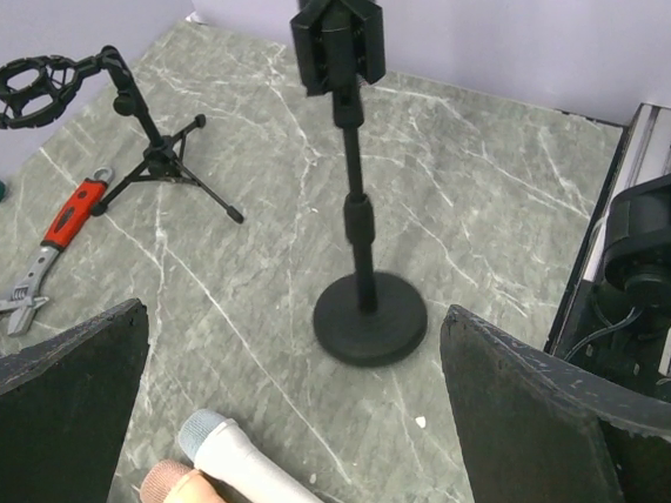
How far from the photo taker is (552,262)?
526 mm

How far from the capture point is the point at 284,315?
523 millimetres

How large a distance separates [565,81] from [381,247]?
0.336 metres

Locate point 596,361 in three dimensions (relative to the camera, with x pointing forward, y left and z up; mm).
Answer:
(450, -228, -96)

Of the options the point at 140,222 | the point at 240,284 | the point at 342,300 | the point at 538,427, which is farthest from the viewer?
the point at 140,222

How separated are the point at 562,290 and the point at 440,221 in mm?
143

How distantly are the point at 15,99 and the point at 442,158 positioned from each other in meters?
0.456

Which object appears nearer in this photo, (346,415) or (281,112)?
(346,415)

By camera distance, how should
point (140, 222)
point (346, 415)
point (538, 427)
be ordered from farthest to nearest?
point (140, 222) → point (346, 415) → point (538, 427)

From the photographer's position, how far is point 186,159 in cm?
66.2

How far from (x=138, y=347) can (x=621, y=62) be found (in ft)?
2.151

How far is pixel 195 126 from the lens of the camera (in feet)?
2.192

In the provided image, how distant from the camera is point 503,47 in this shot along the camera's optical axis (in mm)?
656

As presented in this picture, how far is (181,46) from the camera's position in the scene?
80.4cm

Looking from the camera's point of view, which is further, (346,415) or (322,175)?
(322,175)

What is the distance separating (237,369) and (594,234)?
392 millimetres

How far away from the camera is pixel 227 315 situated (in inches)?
20.84

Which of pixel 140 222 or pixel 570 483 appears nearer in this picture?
pixel 570 483

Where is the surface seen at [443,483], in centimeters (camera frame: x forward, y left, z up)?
(42.3, -9.0, -19.3)

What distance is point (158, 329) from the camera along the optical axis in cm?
52.8

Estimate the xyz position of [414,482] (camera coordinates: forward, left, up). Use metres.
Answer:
(0.425, -0.066, -0.193)

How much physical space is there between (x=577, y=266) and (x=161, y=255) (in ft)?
1.478

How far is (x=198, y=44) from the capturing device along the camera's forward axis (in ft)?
2.632
